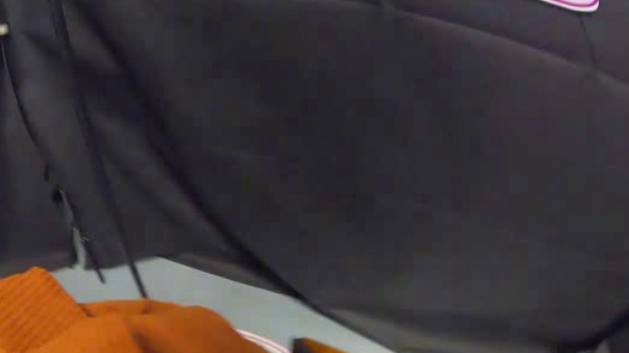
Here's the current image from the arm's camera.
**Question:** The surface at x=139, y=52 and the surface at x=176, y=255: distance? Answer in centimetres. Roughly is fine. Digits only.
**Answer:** 79

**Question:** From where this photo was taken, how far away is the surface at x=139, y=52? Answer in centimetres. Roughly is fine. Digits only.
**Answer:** 66

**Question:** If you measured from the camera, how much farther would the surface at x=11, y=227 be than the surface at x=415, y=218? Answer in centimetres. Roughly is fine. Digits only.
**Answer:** 24

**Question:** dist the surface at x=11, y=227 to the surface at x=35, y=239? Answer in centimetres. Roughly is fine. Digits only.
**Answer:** 10

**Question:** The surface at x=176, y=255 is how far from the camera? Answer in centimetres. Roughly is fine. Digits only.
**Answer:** 118

